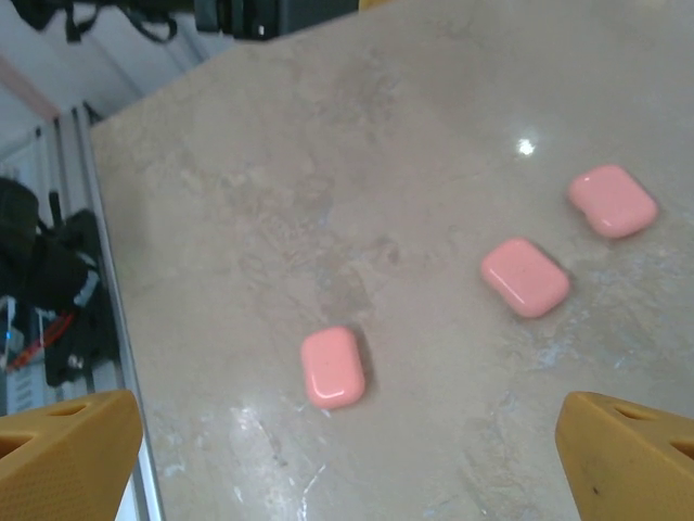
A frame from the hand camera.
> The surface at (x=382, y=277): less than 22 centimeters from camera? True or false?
False
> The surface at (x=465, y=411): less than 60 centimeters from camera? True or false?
True
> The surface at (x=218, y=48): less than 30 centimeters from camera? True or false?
False
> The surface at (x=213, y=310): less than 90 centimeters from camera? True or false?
True
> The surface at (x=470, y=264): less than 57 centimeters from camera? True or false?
True
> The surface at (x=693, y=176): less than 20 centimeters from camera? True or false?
False
